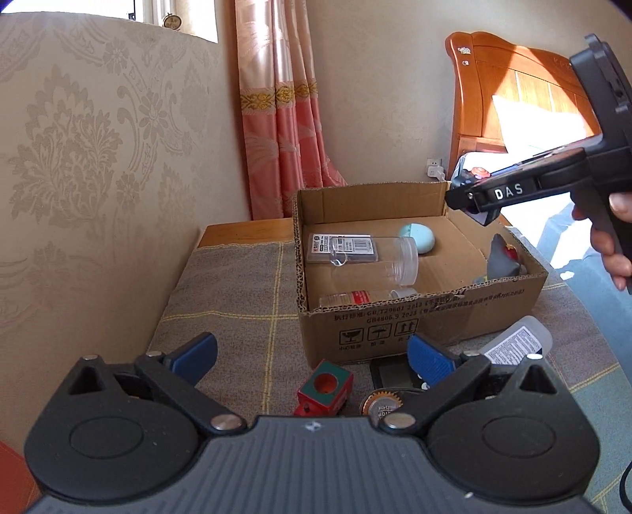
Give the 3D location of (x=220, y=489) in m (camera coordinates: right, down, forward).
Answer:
(-0.016, 0.040, 0.039)

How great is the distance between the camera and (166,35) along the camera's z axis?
0.993 feet

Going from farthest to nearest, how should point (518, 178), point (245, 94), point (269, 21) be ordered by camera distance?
point (245, 94)
point (269, 21)
point (518, 178)

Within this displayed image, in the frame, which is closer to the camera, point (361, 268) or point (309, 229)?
point (361, 268)

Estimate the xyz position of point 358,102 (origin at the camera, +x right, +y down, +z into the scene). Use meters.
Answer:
(0.224, -0.780, 1.248)

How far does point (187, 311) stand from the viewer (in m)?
0.329

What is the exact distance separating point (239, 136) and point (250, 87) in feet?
0.529

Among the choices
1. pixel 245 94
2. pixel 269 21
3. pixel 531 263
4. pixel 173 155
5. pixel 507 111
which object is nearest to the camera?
pixel 531 263

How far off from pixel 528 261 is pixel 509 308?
0.062 metres

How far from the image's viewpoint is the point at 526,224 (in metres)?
0.787

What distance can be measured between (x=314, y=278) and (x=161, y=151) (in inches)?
10.86

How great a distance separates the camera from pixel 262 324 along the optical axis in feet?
1.038

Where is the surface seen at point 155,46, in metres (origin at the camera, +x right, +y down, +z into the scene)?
(-0.219, -0.305, 0.280)

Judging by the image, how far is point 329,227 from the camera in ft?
1.456

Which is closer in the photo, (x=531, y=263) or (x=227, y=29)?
(x=531, y=263)

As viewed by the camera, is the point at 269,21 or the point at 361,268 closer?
the point at 361,268

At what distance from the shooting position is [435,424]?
0.055 meters

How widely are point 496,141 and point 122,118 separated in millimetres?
1481

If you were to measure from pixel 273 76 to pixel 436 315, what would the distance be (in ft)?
2.478

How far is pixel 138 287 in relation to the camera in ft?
0.970

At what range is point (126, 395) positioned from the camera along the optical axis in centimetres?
6.2

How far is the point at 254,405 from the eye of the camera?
0.782 feet

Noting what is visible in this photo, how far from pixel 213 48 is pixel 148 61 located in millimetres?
345
